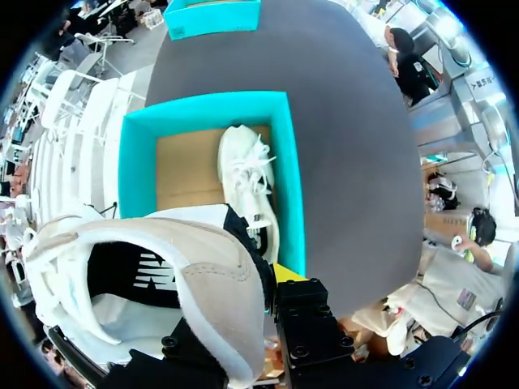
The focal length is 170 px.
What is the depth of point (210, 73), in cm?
36.9
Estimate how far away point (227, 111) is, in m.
0.30
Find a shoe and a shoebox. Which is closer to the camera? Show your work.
Shoe: pixel (246, 173), depth: about 29.3 cm
Shoebox: pixel (170, 139), depth: about 35.5 cm
Depths: 29.3 < 35.5
Closer: shoe
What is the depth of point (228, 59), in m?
0.37
